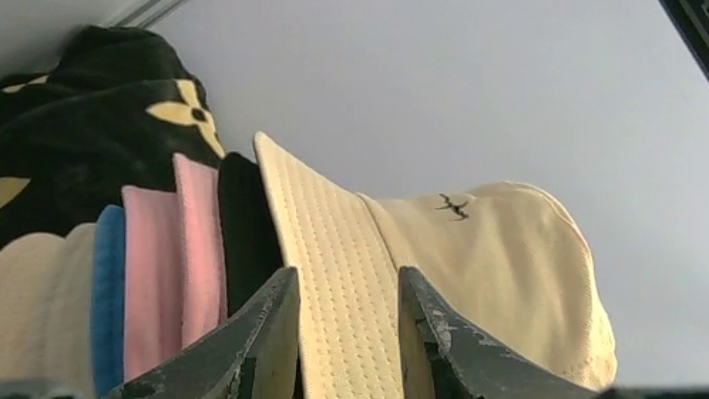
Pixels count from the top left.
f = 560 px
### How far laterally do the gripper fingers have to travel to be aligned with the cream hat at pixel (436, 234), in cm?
4.0cm to the right

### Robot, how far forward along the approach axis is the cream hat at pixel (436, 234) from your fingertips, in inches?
2.8in

